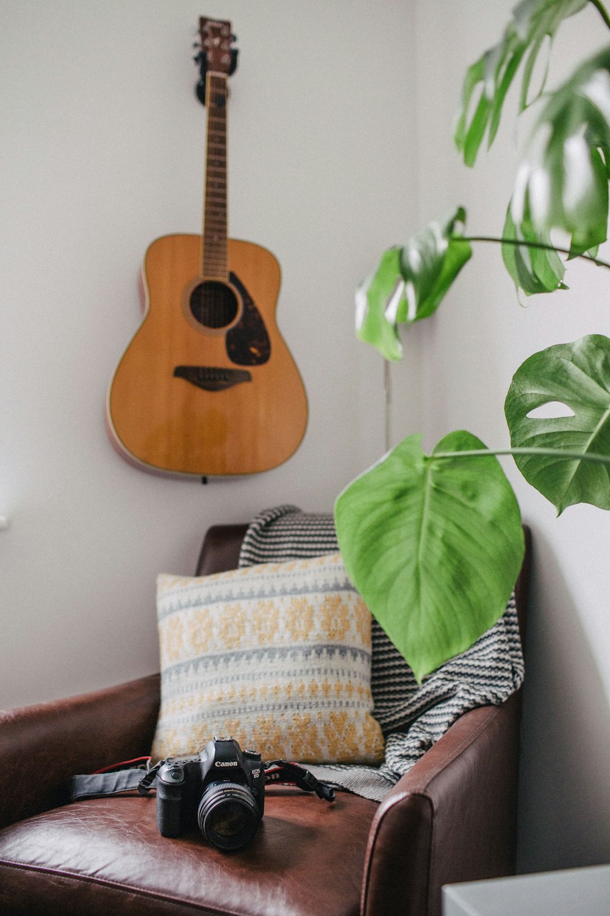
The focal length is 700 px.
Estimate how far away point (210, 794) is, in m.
0.885
